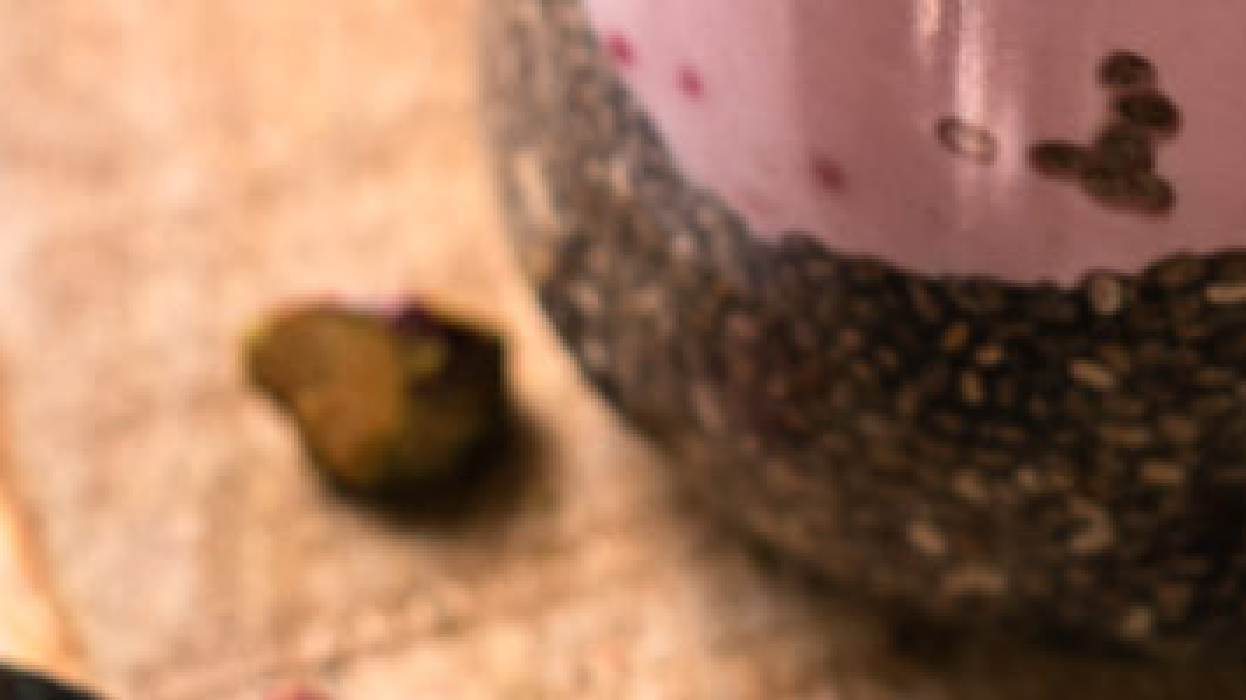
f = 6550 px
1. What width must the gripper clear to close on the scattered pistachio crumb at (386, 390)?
0.010 m.
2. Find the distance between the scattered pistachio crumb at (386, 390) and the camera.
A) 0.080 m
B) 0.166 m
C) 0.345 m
C
